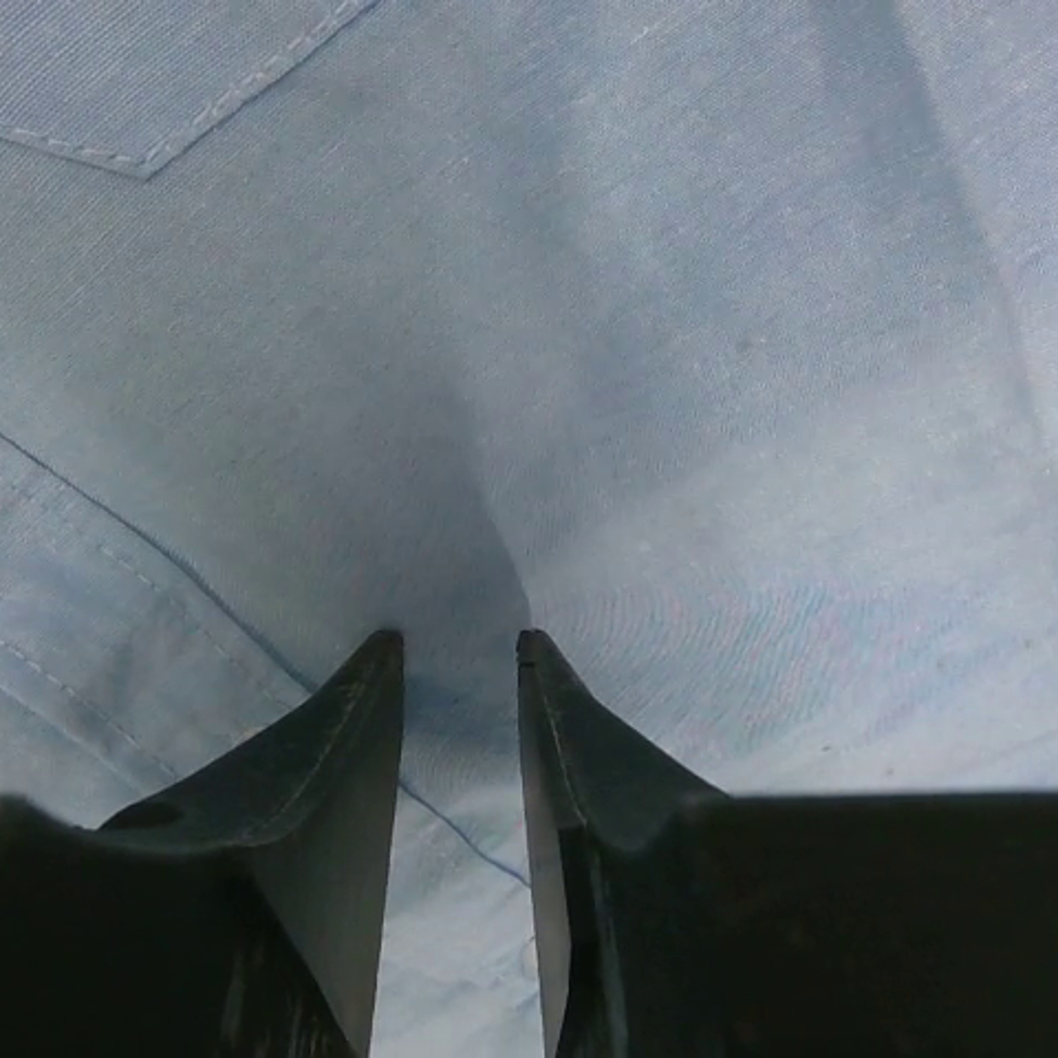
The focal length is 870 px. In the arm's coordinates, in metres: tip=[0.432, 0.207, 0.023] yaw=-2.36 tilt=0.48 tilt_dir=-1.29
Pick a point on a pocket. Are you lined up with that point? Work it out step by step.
Pocket: pixel (98, 82)
Going straight down, the gripper lands at: (457, 648)
Gap right in the picture ~ -0.040 m
Gap up in the picture ~ 0.086 m
Picture right, in the arm's axes = (cos(yaw), sin(yaw)) = (cos(-2.36), sin(-2.36)) = (-0.710, -0.704)
Picture up, in the arm's axes = (-sin(yaw), cos(yaw)) = (0.704, -0.710)
Move = gap right * picture right + gap up * picture up = -0.040 * (-0.710, -0.704) + 0.086 * (0.704, -0.710) = (0.089, -0.033) m
New position = tip + move = (0.432, 0.207) + (0.089, -0.033) = (0.521, 0.174) m
Distance to move = sqrt(0.089**2 + (-0.033)**2) = 0.095 m
Lined up (within 0.02 m)? 0.095 >= 0.02, so no
